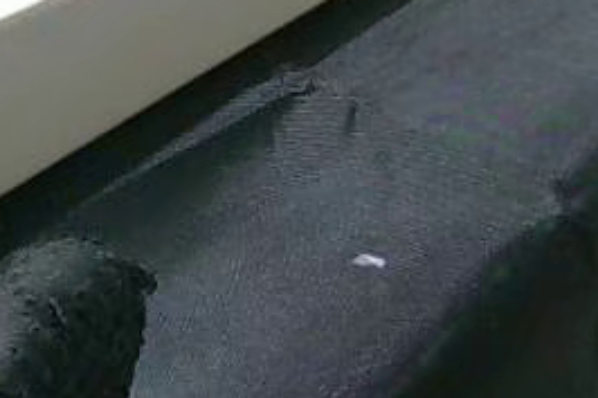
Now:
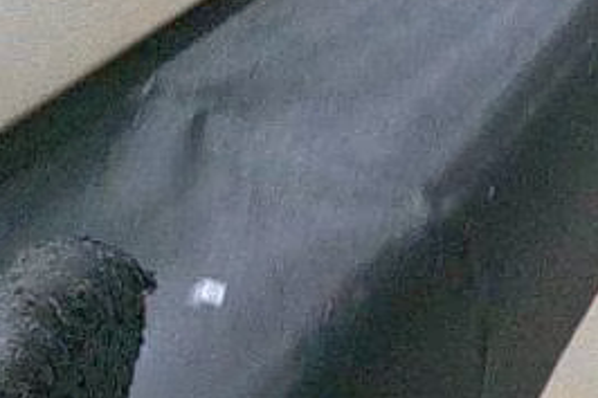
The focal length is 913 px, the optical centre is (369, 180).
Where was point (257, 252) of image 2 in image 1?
[408, 230]
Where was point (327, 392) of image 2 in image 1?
[472, 353]
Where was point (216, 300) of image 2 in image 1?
[377, 265]
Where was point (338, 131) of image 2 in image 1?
[475, 133]
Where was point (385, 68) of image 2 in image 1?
[515, 81]
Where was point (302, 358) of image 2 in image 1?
[453, 320]
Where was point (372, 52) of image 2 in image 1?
[502, 67]
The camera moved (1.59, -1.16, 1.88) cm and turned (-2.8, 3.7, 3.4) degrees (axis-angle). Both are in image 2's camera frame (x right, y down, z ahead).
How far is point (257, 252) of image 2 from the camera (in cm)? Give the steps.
In image 1: (408, 230)
Lens distortion: small
With the camera's turn undone = (408, 230) rotated by (2.8, -3.7, -3.4) degrees = (351, 185)
Parallax in x = 351 - 257 = 94 px
Pixels from centre = 351 - 369 = -18 px
Depth = (focal length * move right - pixels from centre * move ahead) / parallax = (913 * 1.59 - (-18) * 1.88) / 94 = (1451.67 - (-33.84)) / 94 = 1485.51 / 94 = 15.8 cm
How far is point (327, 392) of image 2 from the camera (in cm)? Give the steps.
In image 1: (472, 353)
Lens distortion: small
With the camera's turn undone = (472, 353) rotated by (2.8, -3.7, -3.4) degrees = (421, 302)
Parallax in x = 421 - 327 = 94 px
Pixels from centre = 421 - 369 = 52 px
Depth = (focal length * move right - pixels from centre * move ahead) / parallax = (913 * 1.59 - 52 * 1.88) / 94 = (1451.67 - 97.76) / 94 = 1353.91 / 94 = 14.4 cm
